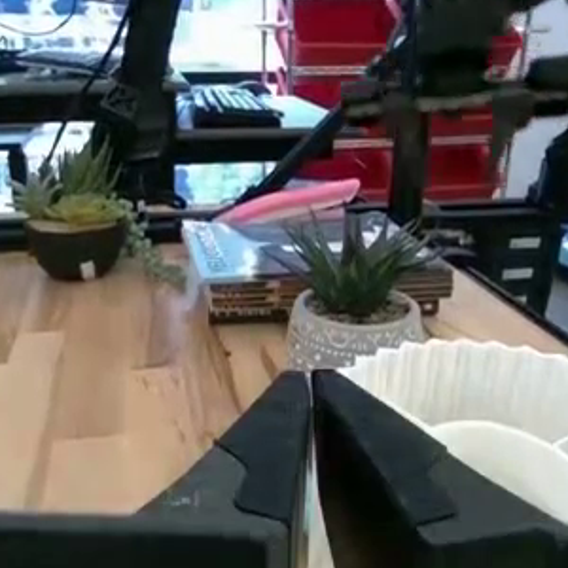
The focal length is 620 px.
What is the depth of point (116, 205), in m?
0.717
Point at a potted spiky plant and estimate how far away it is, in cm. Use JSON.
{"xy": [84, 228], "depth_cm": 69.8}
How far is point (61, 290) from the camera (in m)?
0.693
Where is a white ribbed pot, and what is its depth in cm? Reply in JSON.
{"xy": [328, 343], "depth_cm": 42.6}
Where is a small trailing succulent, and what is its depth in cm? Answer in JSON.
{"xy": [67, 194], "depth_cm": 70.0}
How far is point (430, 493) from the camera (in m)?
0.063
